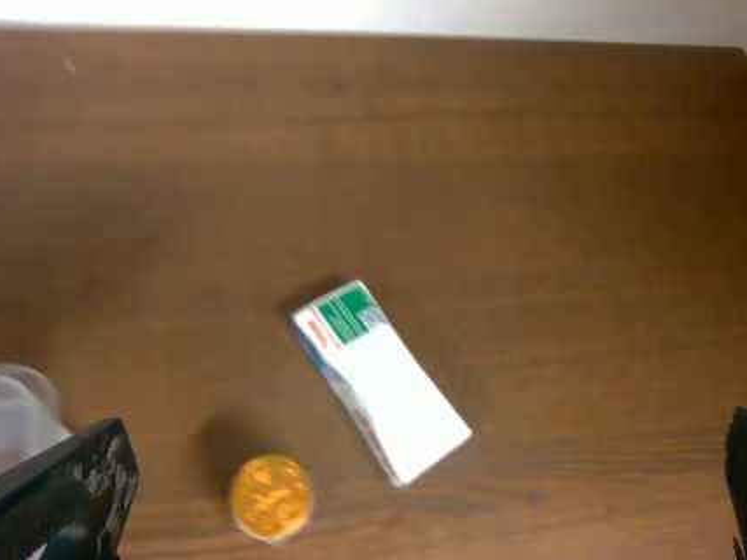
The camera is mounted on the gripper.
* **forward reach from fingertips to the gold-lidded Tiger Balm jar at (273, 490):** 0.136 metres
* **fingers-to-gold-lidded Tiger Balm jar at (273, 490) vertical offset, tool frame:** down by 0.161 metres
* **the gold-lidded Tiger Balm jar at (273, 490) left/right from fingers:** left by 0.068 metres
